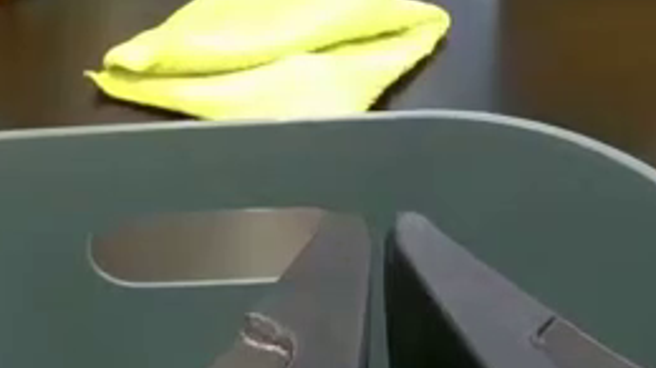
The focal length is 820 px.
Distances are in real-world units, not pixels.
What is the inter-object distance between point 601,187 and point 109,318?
118 mm

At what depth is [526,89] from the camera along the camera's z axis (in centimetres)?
42.8

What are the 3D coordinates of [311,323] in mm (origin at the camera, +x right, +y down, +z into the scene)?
(-2, 12, 74)

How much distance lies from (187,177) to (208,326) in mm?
38

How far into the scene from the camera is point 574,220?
189 millimetres

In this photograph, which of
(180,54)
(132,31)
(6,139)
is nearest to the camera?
(6,139)

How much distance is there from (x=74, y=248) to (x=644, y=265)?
12.5 cm

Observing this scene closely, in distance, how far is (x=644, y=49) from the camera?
0.46m

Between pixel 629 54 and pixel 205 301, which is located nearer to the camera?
pixel 205 301

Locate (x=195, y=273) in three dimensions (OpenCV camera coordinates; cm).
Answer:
(-5.2, 3.4, 32.1)

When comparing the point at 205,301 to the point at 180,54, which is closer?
the point at 205,301

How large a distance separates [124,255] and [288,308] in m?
0.27

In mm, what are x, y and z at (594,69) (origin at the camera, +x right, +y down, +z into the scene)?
(144, -63, 443)

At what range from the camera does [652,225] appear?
17.1 centimetres

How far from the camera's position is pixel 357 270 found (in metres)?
0.09

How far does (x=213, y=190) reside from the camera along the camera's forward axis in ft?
0.62

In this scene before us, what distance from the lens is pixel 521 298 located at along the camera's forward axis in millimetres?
80

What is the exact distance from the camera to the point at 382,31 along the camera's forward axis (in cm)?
47.1

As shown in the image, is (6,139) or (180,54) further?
(180,54)

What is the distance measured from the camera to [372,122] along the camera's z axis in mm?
194

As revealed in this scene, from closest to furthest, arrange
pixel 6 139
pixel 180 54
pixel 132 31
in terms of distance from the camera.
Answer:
pixel 6 139 < pixel 180 54 < pixel 132 31

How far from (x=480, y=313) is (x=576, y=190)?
119 mm
